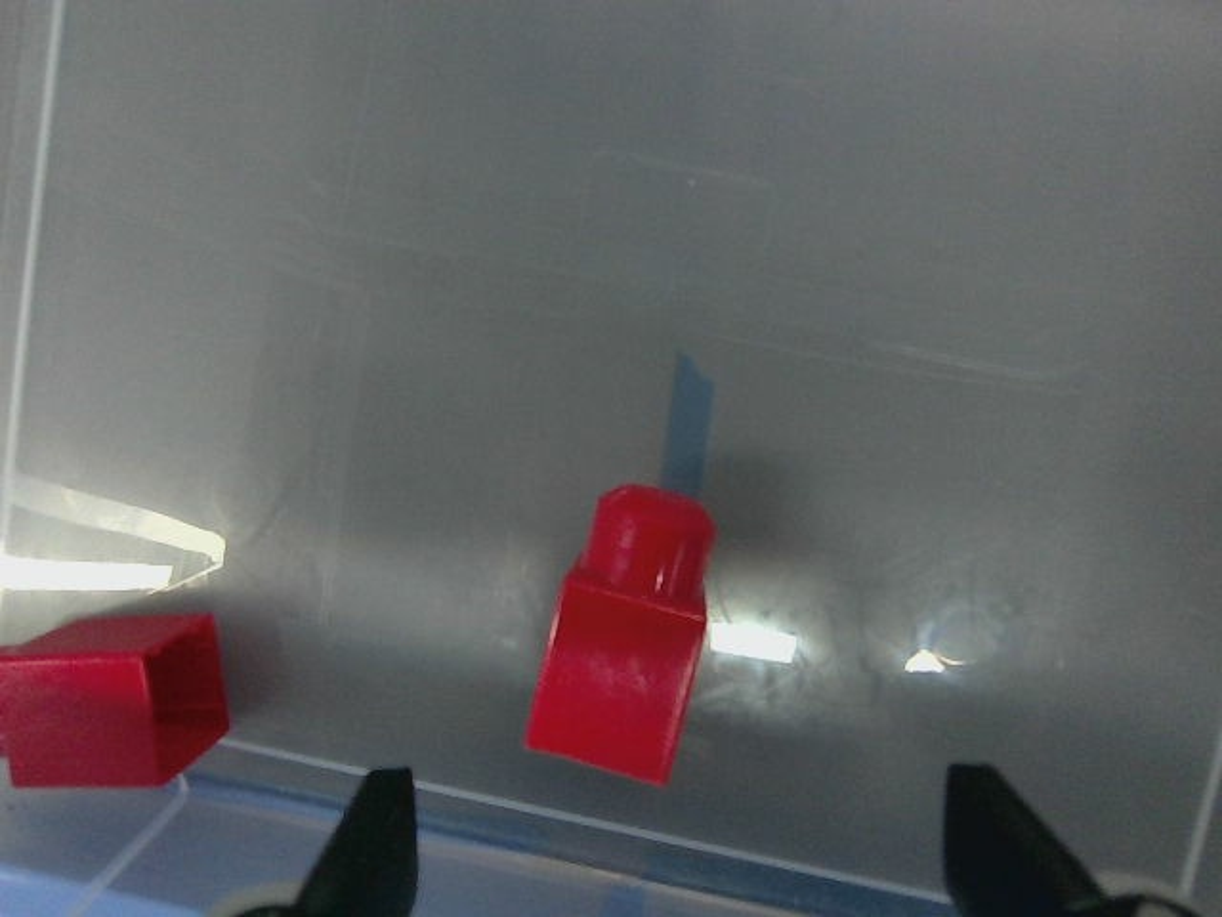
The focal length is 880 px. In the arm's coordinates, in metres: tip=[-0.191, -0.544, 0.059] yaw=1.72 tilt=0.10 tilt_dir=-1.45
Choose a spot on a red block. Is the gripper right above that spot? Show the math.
Red block: pixel (613, 692)
Spot straight below the gripper: (686, 728)
Offset right in the picture ≈ -0.015 m
Offset up in the picture ≈ 0.007 m
Picture right, in the arm's axes = (cos(yaw), sin(yaw)) = (cos(1.72), sin(1.72)) = (-0.149, 0.989)
Picture up, in the arm's axes = (-sin(yaw), cos(yaw)) = (-0.989, -0.149)
Move = offset right * picture right + offset up * picture up = -0.015 * (-0.149, 0.989) + 0.007 * (-0.989, -0.149) = (-0.005, -0.016) m
Goal = tip + move = (-0.191, -0.544) + (-0.005, -0.016) = (-0.196, -0.560) m
Distance to move = sqrt((-0.005)^2 + (-0.016)^2) = 0.017 m
Lined up (within 0.02 m)? 0.017 < 0.02, so yes
